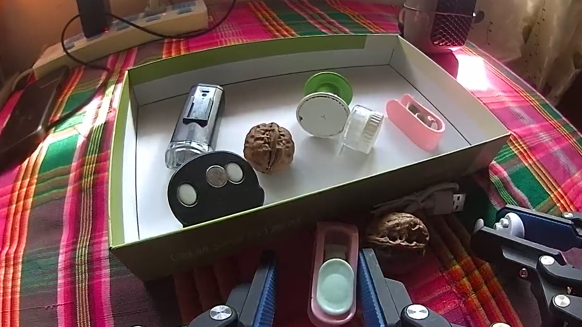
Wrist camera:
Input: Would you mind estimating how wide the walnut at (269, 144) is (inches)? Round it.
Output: Approximately 1 inch.
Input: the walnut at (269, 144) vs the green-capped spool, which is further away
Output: My answer is the green-capped spool.
